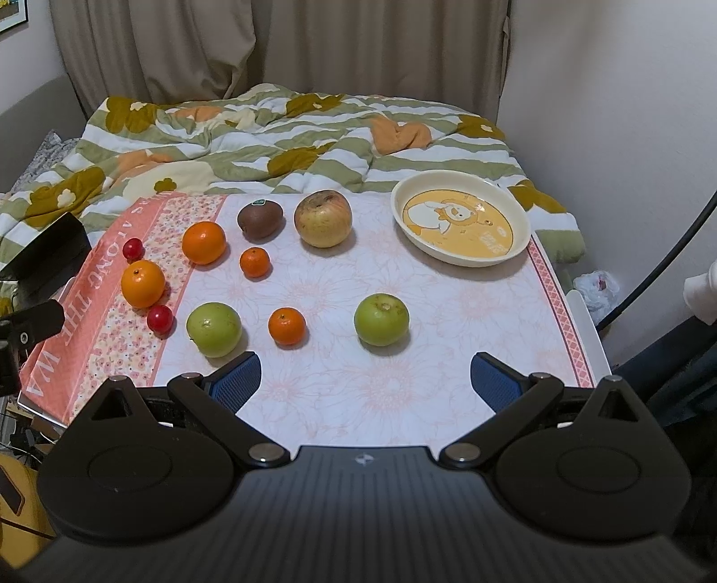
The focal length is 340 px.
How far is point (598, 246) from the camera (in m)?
0.799
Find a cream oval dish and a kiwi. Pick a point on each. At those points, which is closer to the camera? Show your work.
Cream oval dish: pixel (456, 217), depth ≈ 47.1 cm
Kiwi: pixel (260, 217), depth ≈ 41.3 cm
Compare the depths: 41.3 < 47.1
Closer: kiwi
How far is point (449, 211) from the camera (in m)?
0.481
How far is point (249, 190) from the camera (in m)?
0.824
